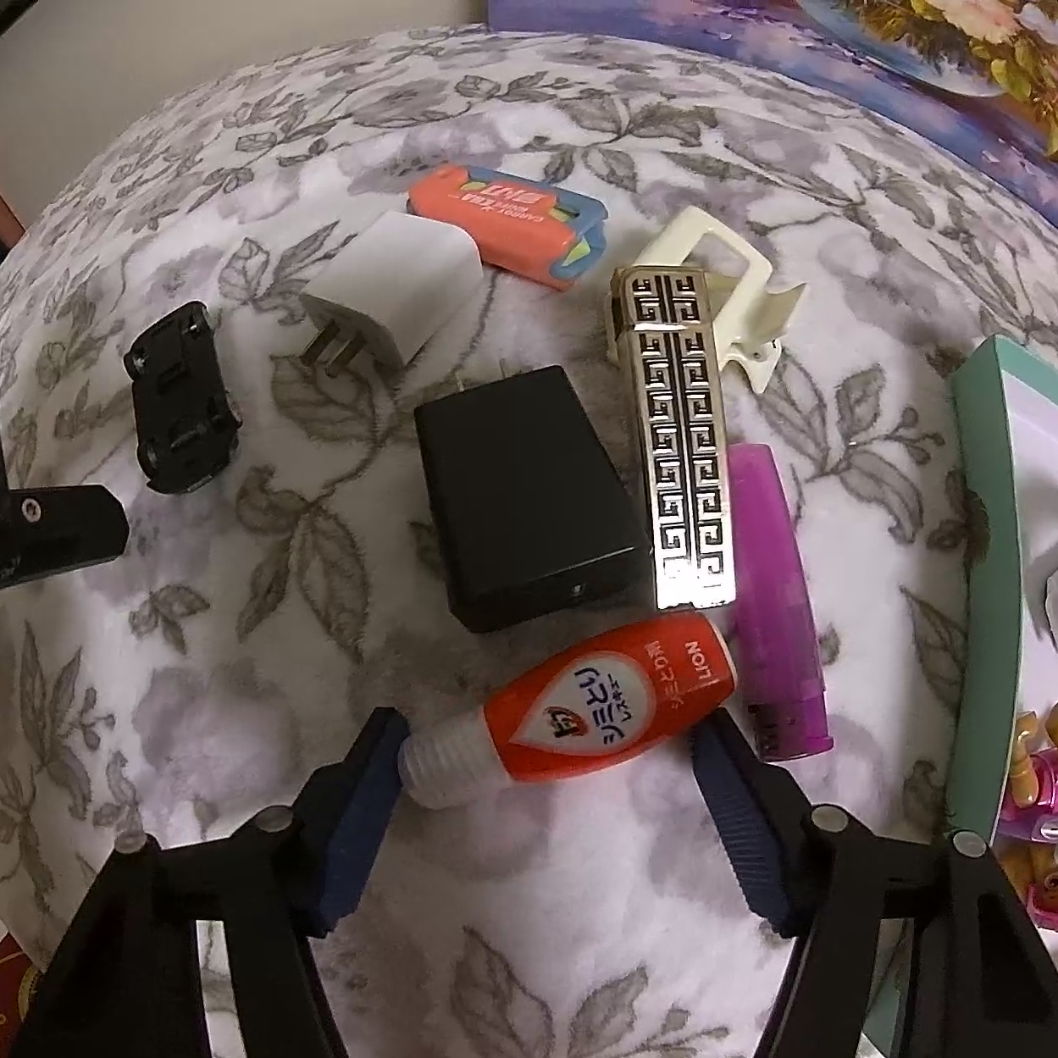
Prompt: answer left or right: which way must the purple lighter move to be horizontally centred in the image? Return JSON.
Response: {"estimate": "left"}

Prompt: In image coordinates, is the black charger block at (x=531, y=506) located right or left of the purple lighter? Return JSON.
Response: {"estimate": "left"}

Prompt: In this photo, would you say the gold patterned clip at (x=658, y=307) is down or up from the black charger block at (x=531, y=506)? Return JSON.
Response: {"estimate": "up"}

Prompt: So the gripper opens to 36 mm. Is the red-labelled glue tube too wide for it? Return JSON.
Response: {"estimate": false}

Prompt: i want the red-labelled glue tube at (x=634, y=686) where the purple lighter at (x=776, y=628) is. how far left/right, up/down and forward/back in camera terms? (in mm) No need to be exact. Positive means right and up and forward. Return JSON.
Response: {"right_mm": 37, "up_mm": 9, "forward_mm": 16}

